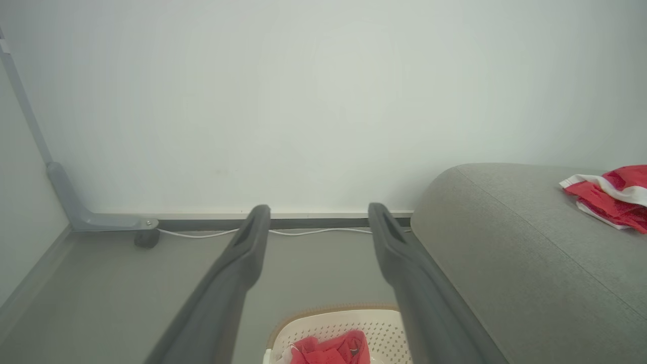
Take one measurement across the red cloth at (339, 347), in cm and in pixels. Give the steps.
True size ~ 13.7 cm
Edge pixels: (295, 347), (367, 347)
Size in the image = 367 - 295 = 72 px
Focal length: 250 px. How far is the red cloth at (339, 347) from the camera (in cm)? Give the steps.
Distance from the camera = focal length * true size / size in the image = 250 * 13.7 / 72 = 47.6 cm
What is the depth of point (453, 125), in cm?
74.2
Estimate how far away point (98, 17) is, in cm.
44.1
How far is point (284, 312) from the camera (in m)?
0.588
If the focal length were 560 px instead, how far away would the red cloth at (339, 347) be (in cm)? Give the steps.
Distance from the camera = focal length * true size / size in the image = 560 * 13.7 / 72 = 106.6 cm
